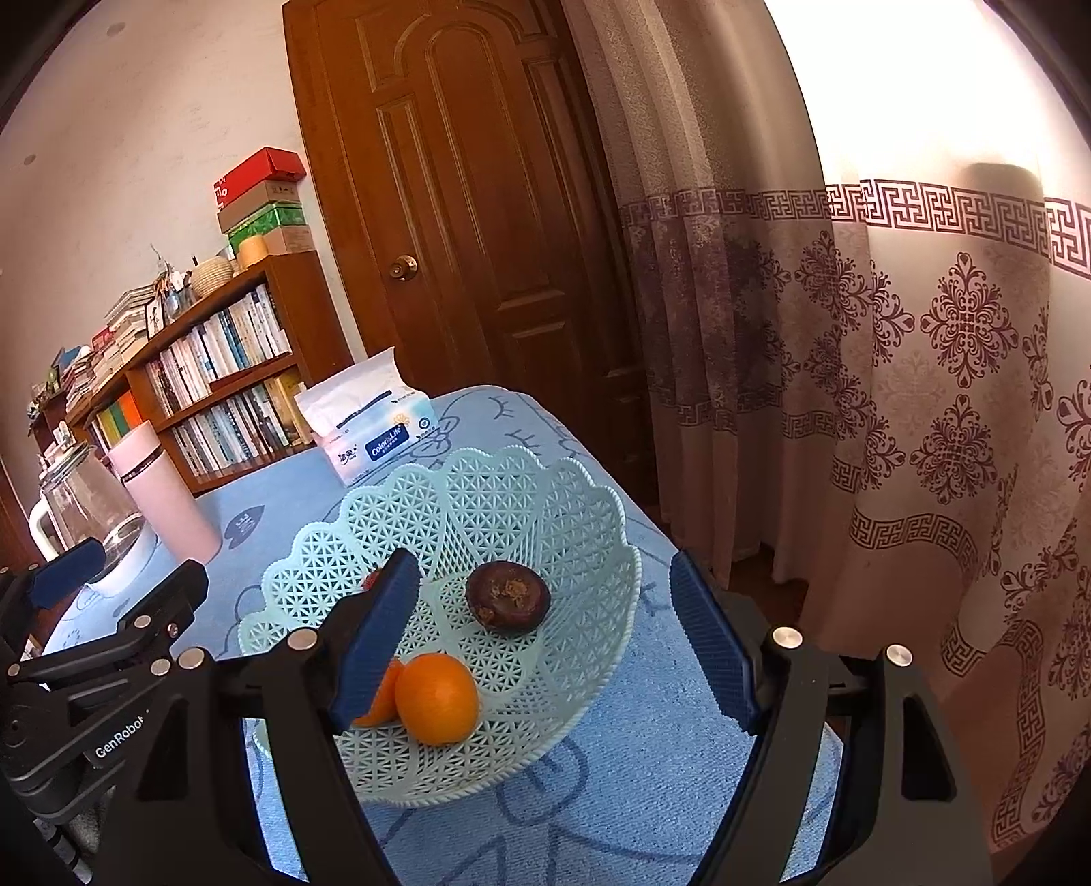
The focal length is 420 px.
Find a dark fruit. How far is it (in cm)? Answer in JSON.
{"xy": [505, 595], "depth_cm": 19.7}
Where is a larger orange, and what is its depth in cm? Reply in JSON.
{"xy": [437, 690], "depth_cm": 14.8}
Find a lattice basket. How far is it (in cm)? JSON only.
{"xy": [502, 506], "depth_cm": 26.1}
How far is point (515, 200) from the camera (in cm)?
96.6
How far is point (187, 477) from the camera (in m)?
1.145
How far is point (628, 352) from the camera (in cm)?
114.5
